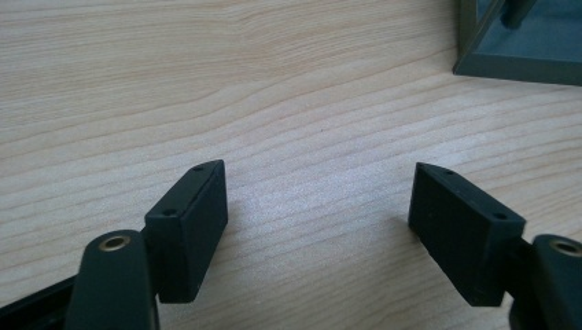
Q: What is the distance between the camera and point 131,153?
A) 0.069 m
B) 0.122 m
C) 0.214 m
D) 0.039 m
A: B) 0.122 m
Q: What is the distance between the camera and point 321,94?
A) 0.141 m
B) 0.210 m
A: A) 0.141 m
Q: What is the distance between the camera and point 295,285?
A) 0.100 m
B) 0.053 m
A: A) 0.100 m
Q: What is the distance between the camera and point 474,51?
A) 0.087 m
B) 0.225 m
C) 0.054 m
D) 0.140 m
A: D) 0.140 m
